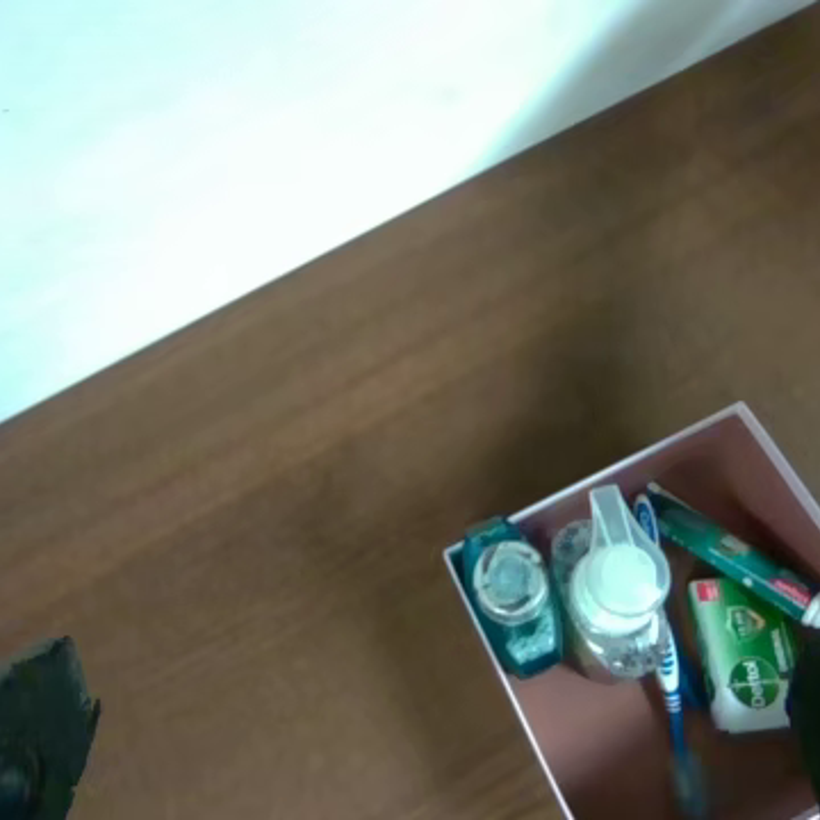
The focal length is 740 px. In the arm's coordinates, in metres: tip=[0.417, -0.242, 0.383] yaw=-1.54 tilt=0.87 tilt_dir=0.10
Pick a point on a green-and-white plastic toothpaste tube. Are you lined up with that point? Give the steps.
Green-and-white plastic toothpaste tube: at (686, 527)
Spot straight below the gripper: (494, 718)
Error right in the picture ~ 0.121 m
Error up in the picture ~ 0.110 m
Picture right, in the arm's axes = (cos(yaw), sin(yaw)) = (cos(-1.54), sin(-1.54)) = (0.031, -1.000)
Picture up, in the arm's axes = (-sin(yaw), cos(yaw)) = (1.000, 0.031)
Move = error right * picture right + error up * picture up = 0.121 * (0.031, -1.000) + 0.110 * (1.000, 0.031) = (0.114, -0.118) m
Goal = tip + move = (0.417, -0.242) + (0.114, -0.118) = (0.531, -0.360) m
Distance to move = sqrt(0.114**2 + (-0.118)**2) = 0.164 m
Lined up (within 0.02 m)? 0.164 >= 0.02, so no
